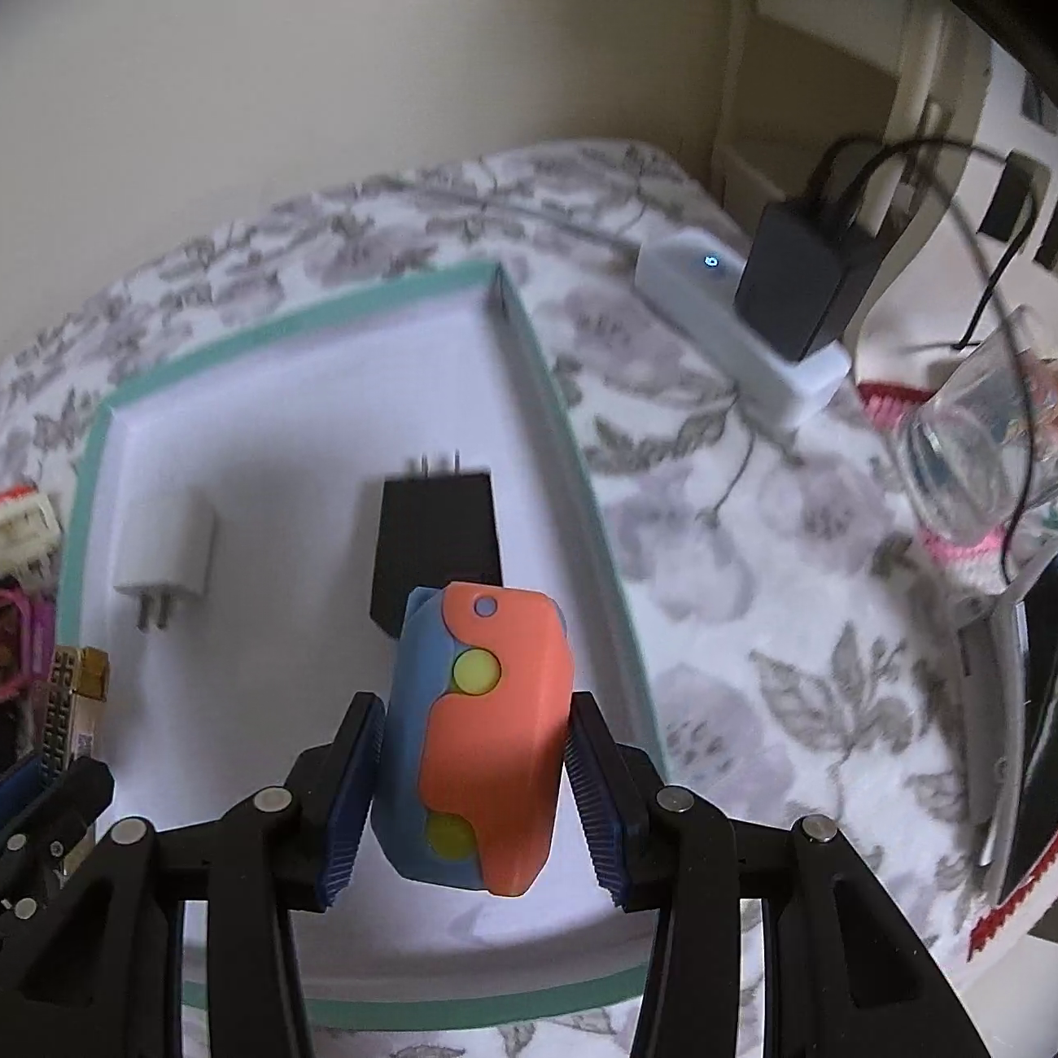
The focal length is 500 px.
The white charger at [162, 560] appears at a camera distance of 174 mm.
From the image, the width of the orange-and-blue toy at [465, 806] is estimated at 39 mm.
The range from the camera to the orange-and-blue toy at [465, 806] is 97 mm.
